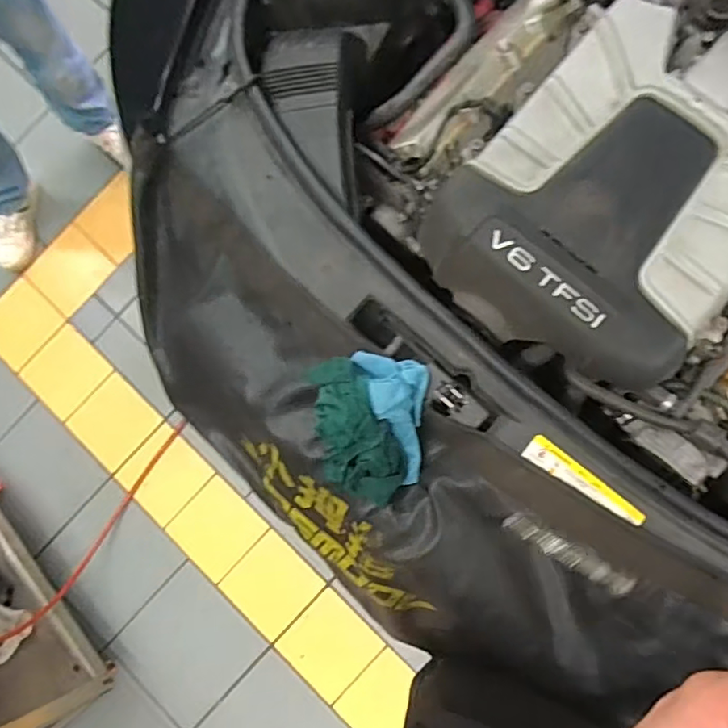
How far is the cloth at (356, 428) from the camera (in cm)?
62.6
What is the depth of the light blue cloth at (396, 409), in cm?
62.5
